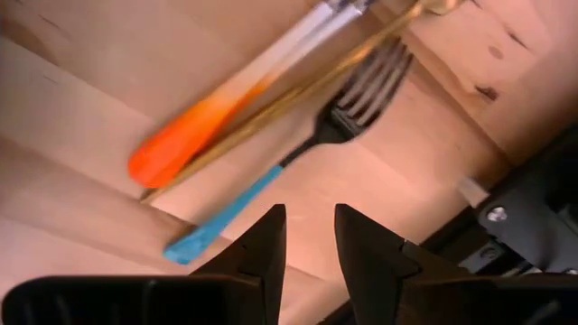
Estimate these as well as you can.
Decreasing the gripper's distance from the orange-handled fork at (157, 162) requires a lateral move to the left.
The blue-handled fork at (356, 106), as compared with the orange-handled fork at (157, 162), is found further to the right in the image.
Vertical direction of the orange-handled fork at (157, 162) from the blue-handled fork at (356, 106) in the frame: down
